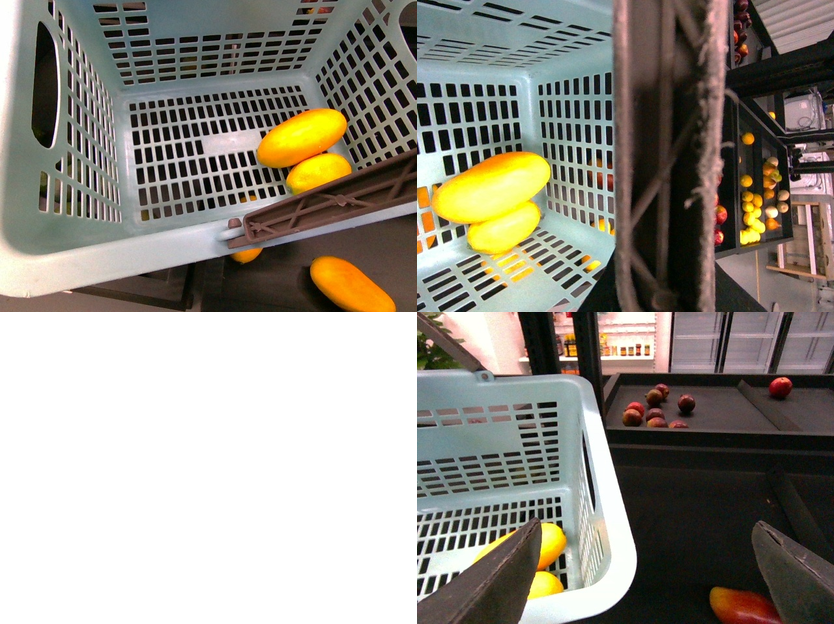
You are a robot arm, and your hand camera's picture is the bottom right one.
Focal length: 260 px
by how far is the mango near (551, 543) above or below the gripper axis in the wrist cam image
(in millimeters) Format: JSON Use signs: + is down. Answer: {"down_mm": 168}
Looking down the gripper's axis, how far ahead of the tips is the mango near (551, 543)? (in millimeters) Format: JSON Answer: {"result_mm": 157}
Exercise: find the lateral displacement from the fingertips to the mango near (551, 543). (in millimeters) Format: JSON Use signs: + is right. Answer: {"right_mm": -101}
